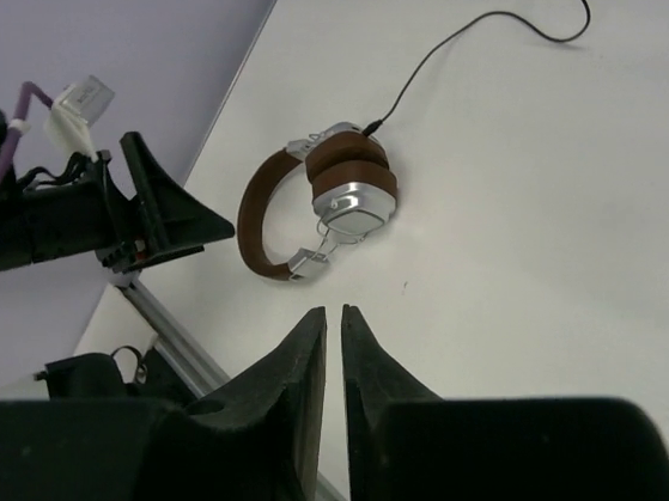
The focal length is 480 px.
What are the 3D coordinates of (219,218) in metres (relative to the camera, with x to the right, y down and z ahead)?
(-0.103, -0.029, 0.428)

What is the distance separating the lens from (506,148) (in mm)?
400

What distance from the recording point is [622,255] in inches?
12.62

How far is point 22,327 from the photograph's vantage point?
715 mm

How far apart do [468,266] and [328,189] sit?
0.14 meters

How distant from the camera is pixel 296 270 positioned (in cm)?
47.2

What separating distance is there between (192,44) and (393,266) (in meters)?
0.50

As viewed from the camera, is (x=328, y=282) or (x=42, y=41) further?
(x=42, y=41)

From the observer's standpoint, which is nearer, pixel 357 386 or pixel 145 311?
pixel 357 386

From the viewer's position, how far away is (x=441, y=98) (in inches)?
18.11

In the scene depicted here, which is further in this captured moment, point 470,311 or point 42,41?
point 42,41

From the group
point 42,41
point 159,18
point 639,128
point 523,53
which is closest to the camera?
point 639,128

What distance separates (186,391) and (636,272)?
1.594 ft

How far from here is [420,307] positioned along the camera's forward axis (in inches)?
16.14

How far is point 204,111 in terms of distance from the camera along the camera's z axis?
766 millimetres

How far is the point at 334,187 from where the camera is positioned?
1.368 feet

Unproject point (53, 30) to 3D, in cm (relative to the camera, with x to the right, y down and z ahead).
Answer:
(-35.3, -27.6, 60.3)

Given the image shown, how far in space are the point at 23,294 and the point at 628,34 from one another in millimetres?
799

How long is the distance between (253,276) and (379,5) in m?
0.35

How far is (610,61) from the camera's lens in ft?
1.19

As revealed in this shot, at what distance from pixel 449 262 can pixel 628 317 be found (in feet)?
0.47

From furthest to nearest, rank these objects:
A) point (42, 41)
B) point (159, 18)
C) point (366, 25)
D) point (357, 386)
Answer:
point (159, 18), point (42, 41), point (366, 25), point (357, 386)

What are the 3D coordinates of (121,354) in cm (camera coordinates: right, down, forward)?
(-30.5, 15.0, 68.4)
